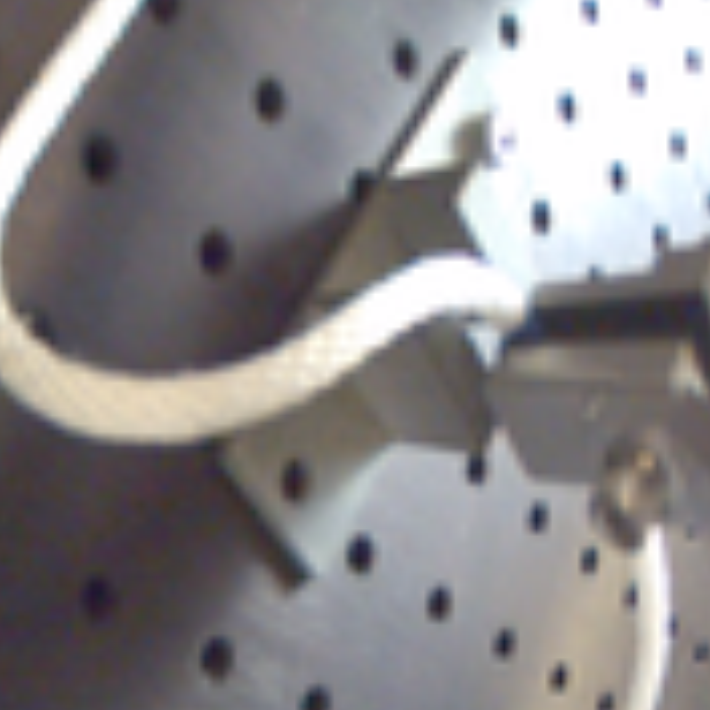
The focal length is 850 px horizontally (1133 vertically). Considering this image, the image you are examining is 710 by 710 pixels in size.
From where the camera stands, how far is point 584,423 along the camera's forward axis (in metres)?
0.120

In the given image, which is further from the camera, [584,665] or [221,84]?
[584,665]

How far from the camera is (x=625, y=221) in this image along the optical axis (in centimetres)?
22.4

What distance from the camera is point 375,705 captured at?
172 mm

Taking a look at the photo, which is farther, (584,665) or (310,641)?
(584,665)

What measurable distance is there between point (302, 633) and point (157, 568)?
0.108 ft

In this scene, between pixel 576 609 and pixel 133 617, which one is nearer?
pixel 133 617

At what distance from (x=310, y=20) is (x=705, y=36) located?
15.7 cm

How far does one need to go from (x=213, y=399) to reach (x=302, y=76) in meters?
0.069

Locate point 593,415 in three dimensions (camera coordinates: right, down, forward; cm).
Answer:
(3.4, 0.6, 11.7)

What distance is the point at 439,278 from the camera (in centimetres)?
12.5

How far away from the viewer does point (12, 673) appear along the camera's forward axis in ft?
0.413

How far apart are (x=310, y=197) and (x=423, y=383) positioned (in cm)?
3.5

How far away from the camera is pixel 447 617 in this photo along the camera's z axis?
7.28 inches

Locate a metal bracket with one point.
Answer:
(399,350)

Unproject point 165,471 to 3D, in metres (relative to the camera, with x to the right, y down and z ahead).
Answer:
(-0.033, 0.015, 0.143)

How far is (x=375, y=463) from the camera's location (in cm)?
16.6

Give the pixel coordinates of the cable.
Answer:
(133,407)

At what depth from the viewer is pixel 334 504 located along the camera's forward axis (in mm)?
160
